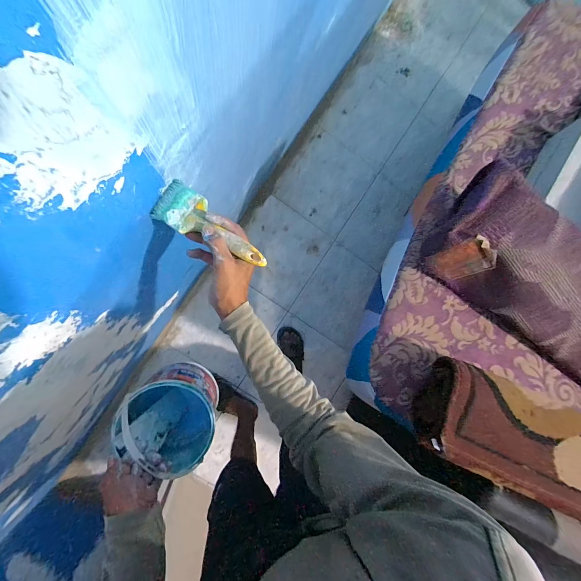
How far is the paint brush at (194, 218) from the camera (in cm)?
40.9
